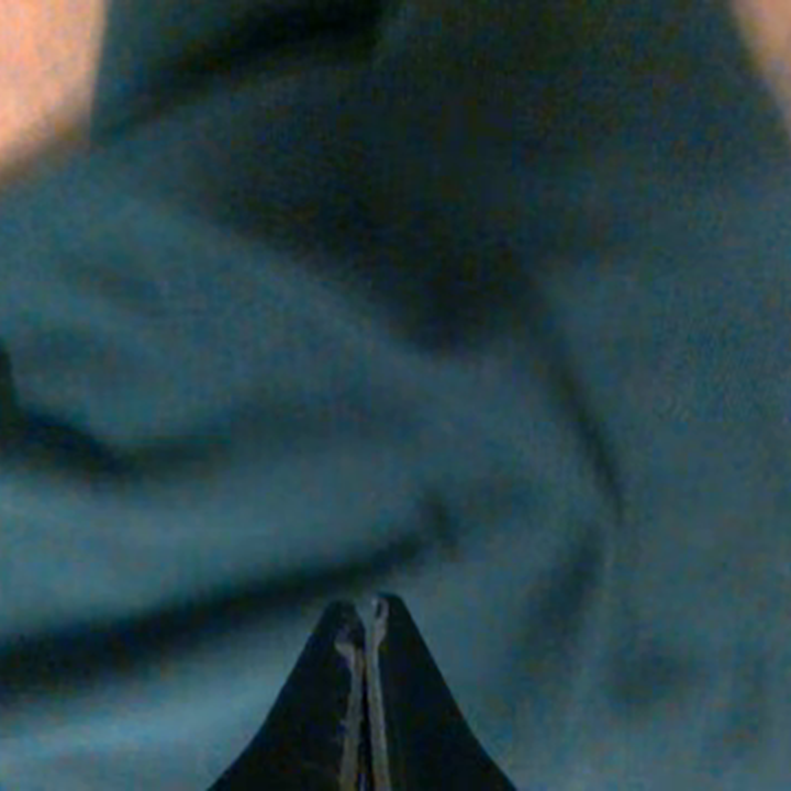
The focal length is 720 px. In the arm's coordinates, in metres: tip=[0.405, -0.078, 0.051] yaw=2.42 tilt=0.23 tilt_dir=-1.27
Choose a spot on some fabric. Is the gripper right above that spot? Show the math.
Fabric: at (398, 337)
Where the gripper would land: (421, 468)
Gap right in the image ≈ -0.005 m
Gap up in the image ≈ 0.029 m
Image right, in the arm's axes = (cos(yaw), sin(yaw)) = (cos(2.42), sin(2.42)) = (-0.751, 0.661)
Image up, in the arm's axes = (-sin(yaw), cos(yaw)) = (-0.661, -0.751)
Move = gap right × image right + gap up × image up = -0.005 × (-0.751, 0.661) + 0.029 × (-0.661, -0.751) = (-0.015, -0.025) m
Goal = tip + move = (0.405, -0.078) + (-0.015, -0.025) = (0.390, -0.103) m
Length of the move = √((-0.015)² + (-0.025)²) = 0.029 m
Lined up (within 0.02 m)? 0.029 ≥ 0.02, so no
